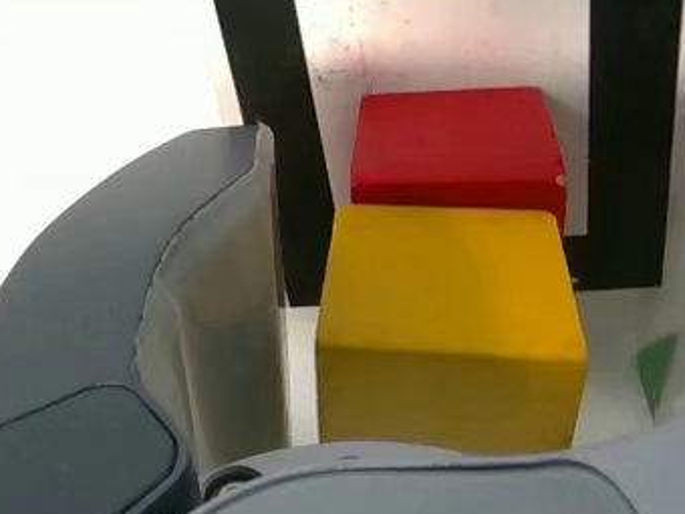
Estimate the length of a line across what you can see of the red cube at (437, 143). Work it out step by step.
Physical span ≈ 4.2 cm
Edges: (357, 131), (564, 163)
Span in pixels = √((564 − 357)² + (163 − 131)²) = 209 px
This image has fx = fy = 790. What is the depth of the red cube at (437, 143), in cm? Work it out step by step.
Depth = focal length × physical span ÷ span in pixels = 790 × 4.2 ÷ 209 = 15.9 cm
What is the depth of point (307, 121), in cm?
19.0
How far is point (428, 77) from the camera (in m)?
0.179
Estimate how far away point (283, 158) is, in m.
0.197
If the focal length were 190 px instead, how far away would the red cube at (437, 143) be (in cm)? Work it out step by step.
Depth = focal length × physical span ÷ span in pixels = 190 × 4.2 ÷ 209 = 3.8 cm
